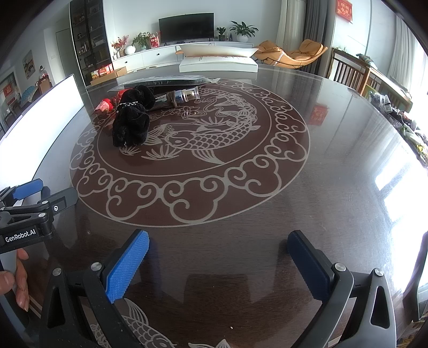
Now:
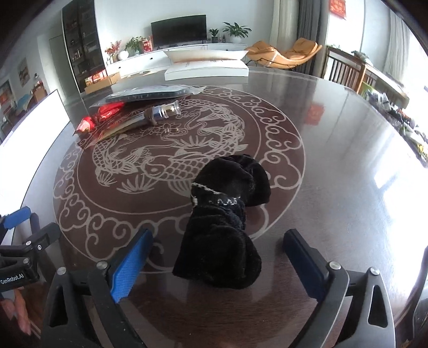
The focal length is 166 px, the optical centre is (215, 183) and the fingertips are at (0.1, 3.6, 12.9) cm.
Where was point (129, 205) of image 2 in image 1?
[154, 169]
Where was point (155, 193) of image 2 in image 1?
[180, 159]
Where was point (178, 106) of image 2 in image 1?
[197, 92]
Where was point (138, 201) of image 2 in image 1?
[163, 166]
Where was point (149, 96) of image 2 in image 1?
[168, 83]
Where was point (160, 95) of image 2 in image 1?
[179, 82]
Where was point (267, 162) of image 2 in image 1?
[278, 140]
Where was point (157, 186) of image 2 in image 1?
[182, 154]
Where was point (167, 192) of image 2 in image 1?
[192, 158]
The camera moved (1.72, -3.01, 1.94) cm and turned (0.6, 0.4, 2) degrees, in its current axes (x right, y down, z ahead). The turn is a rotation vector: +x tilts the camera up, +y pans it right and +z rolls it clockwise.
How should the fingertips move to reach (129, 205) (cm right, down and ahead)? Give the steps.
Match in image 1: (154, 169)
Lens distortion: too large to triangulate
Estimated depth ≈ 13.6 cm
Right of the camera ≈ -7.9 cm
Down from the camera ≈ 2.0 cm
From the fingertips = (right, down, depth) − fingertips = (-7.9, 2.0, 13.6) − (0.1, 3.6, 12.9) = (-8.0, -1.6, 0.7) cm
If I closed now, would that point be between the fingertips? no
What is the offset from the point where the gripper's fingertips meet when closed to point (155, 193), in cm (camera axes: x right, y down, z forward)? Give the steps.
Match in image 1: (180, 159)
Lens distortion: small
Corrected for the turn = (180, 159) rotated by (-0.6, -0.4, -2) degrees = (178, 162)
Disparity in y = 162 − 193 = -31 px
Pixels from centre = 162 − 183 = -21 px
Depth = (focal length × move down − pixels from centre × move ahead) ÷ disparity = (166 × (-3.01) − (-21) × 1.94) ÷ (-31) = (-499.66 − (-40.74)) ÷ (-31) = -458.92 ÷ (-31) = 14.8 cm
Right of the camera ≈ -5.6 cm
Down from the camera ≈ 0.9 cm
From the fingertips = (right, down, depth) − fingertips = (-5.6, 0.9, 14.8) − (0.1, 3.6, 12.9) = (-5.7, -2.7, 1.9) cm
If I closed now, would that point be between the fingertips? no
